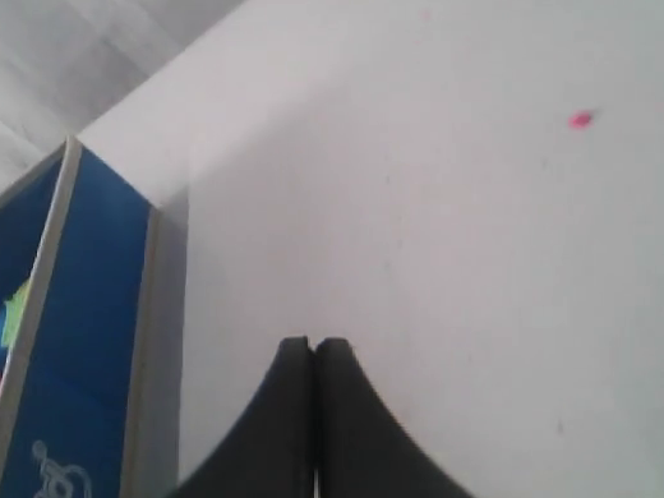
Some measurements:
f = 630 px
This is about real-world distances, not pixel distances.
what is distance between the spot at pixel (586, 45) and the spot at pixel (350, 193)
A rough figure will do.
=> 0.15 m
Now find how far the spot at pixel (166, 68) is from the blue box at (90, 322). A rough figure will do. Write "unknown" for anything that's not in the picture.
=> 0.41 m
The spot at pixel (469, 295): less than 0.7 m from camera? Write 1 for yes and 0 for no.
=> 1
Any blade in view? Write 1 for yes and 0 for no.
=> 0
